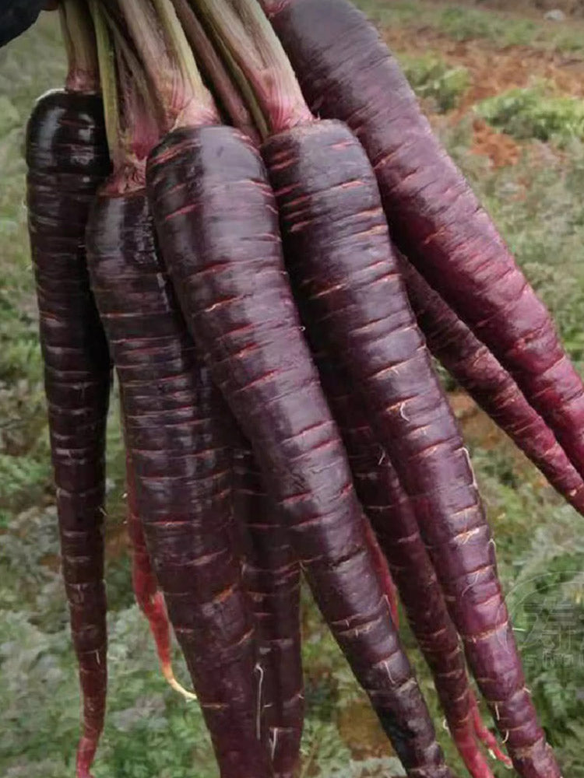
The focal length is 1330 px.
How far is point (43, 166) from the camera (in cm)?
48.7
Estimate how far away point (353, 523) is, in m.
0.457
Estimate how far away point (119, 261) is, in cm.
45.9
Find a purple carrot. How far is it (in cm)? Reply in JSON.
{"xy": [174, 446], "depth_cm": 47.5}
